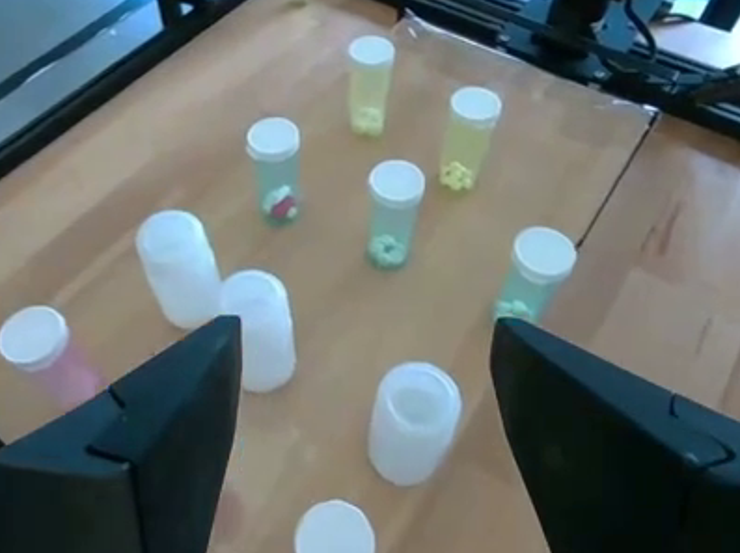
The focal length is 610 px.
If this photo were mirrored by mistake, on which side of the white cap located at (x=334, y=533) would the pink bottle located at (x=36, y=347) appear, left or right?
right
After a quarter turn counterclockwise, is the white bottle located at (x=178, y=256) above or below the pink bottle located at (x=36, y=347)?
above
Which piece, left or right, would the white bottle located at (x=178, y=256) land in if the picture were sliced top to bottom at a point between the white cap located at (x=334, y=533) and the white bottle located at (x=178, y=256)?
left
